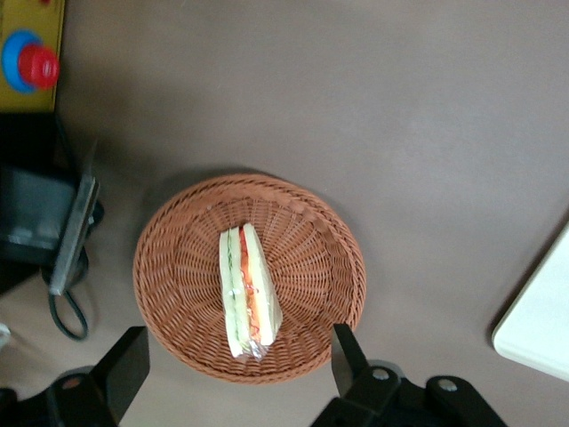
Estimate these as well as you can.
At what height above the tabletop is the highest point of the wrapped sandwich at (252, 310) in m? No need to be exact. 0.13 m
